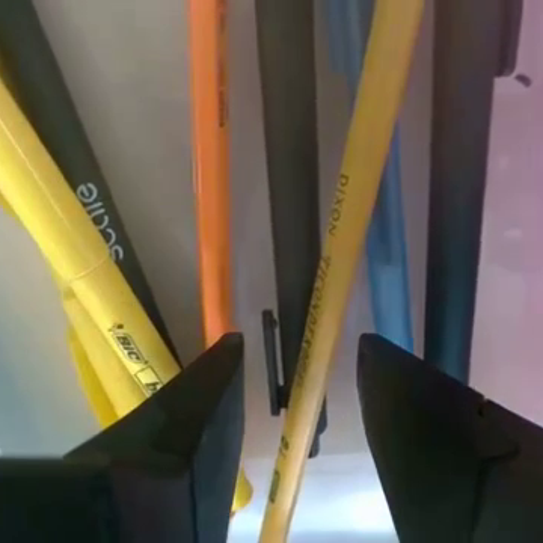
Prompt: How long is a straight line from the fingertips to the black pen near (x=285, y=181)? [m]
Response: It measures 0.040 metres.

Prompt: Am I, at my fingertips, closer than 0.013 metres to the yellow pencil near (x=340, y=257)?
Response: No.

